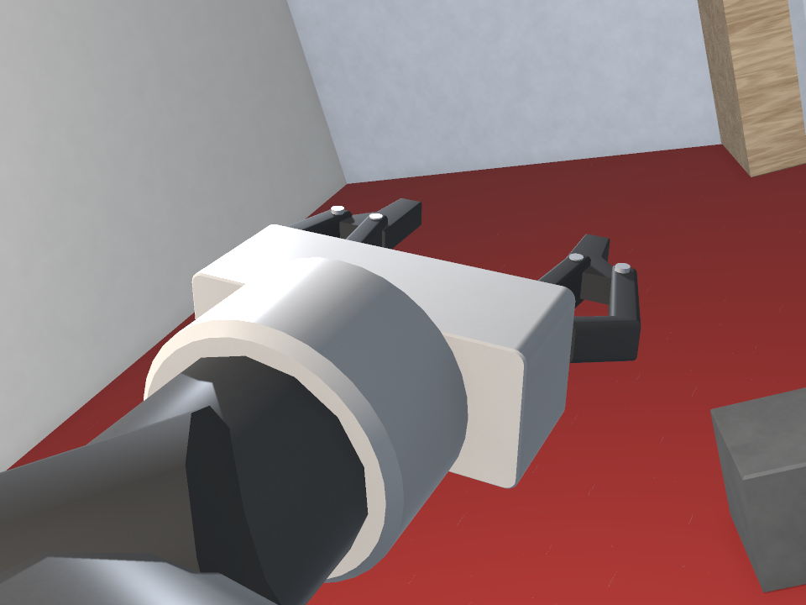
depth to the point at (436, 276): 29cm
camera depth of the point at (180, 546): 16cm
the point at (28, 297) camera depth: 268cm
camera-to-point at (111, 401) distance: 280cm
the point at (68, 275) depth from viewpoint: 279cm
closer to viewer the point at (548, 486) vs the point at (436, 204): the point at (548, 486)
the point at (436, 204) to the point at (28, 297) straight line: 134cm
